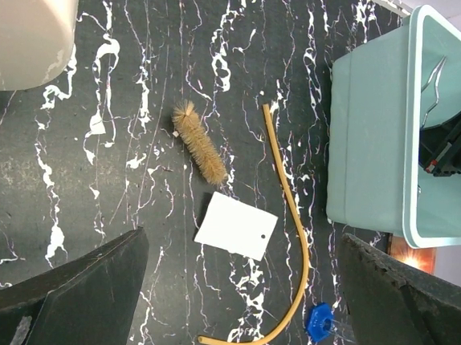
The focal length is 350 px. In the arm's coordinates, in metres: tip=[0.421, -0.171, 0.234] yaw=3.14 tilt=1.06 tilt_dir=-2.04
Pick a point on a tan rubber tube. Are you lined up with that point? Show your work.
Tan rubber tube: pixel (205, 340)
Going straight down, the gripper lands at: (93, 218)
Gap right in the image: about 0.120 m
Gap up in the image: about -0.141 m
Image right, in the arm's axes = (cos(yaw), sin(yaw)) = (cos(3.14), sin(3.14)) = (-1.000, 0.002)
Image up, in the arm's axes = (-sin(yaw), cos(yaw)) = (-0.002, -1.000)
Move = gap right * image right + gap up * image up = 0.120 * (-1.000, 0.002) + (-0.141) * (-0.002, -1.000) = (-0.120, 0.141) m
Goal = tip + move = (0.421, -0.171) + (-0.120, 0.141) = (0.301, -0.030) m
Length of the move = sqrt((-0.120)^2 + 0.141^2) = 0.185 m
Lined up (within 0.02 m)? 0.185 >= 0.02, so no
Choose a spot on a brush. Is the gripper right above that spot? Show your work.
Brush: pixel (186, 118)
Going straight down, the gripper lands at: (93, 218)
Gap right in the image: about 0.080 m
Gap up in the image: about 0.099 m
Image right, in the arm's axes = (cos(yaw), sin(yaw)) = (cos(3.14), sin(3.14)) = (-1.000, 0.002)
Image up, in the arm's axes = (-sin(yaw), cos(yaw)) = (-0.002, -1.000)
Move = gap right * image right + gap up * image up = 0.080 * (-1.000, 0.002) + 0.099 * (-0.002, -1.000) = (-0.080, -0.099) m
Goal = tip + move = (0.421, -0.171) + (-0.080, -0.099) = (0.341, -0.270) m
Length of the move = sqrt((-0.080)^2 + (-0.099)^2) = 0.127 m
Lined up (within 0.02 m)? 0.127 >= 0.02, so no
